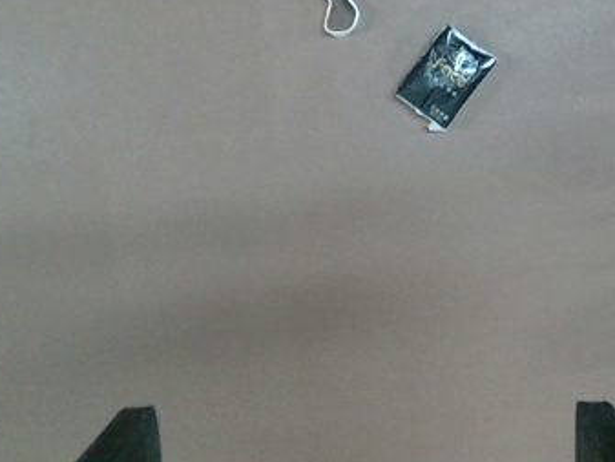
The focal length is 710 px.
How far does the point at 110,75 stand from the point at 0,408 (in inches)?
12.71

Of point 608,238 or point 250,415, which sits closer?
point 608,238

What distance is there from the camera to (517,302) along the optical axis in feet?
2.024

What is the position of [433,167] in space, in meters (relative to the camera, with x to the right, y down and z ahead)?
(0.110, -0.056, 0.607)

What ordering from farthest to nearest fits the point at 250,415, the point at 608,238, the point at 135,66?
the point at 250,415, the point at 135,66, the point at 608,238

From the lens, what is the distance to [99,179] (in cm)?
65.7

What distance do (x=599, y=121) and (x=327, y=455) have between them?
15.27 inches

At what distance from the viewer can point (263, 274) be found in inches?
25.56

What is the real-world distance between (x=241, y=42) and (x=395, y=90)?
0.139 m

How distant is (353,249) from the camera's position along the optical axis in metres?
0.632

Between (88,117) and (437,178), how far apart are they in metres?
0.311

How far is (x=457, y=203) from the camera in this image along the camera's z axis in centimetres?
60.9

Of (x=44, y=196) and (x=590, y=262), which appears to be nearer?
(x=590, y=262)

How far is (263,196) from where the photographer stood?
0.636 metres

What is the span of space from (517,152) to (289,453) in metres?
0.343

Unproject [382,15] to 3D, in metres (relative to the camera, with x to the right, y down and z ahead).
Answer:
(0.064, -0.185, 0.591)

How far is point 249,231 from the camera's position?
644mm

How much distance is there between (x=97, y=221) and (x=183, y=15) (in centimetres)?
19.9

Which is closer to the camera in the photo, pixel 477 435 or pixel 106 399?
pixel 477 435

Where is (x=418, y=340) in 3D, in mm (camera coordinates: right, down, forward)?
(101, 97, 638)

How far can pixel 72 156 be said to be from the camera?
657mm

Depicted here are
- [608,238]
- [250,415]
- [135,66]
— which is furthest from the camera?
[250,415]

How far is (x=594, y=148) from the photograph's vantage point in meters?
0.581
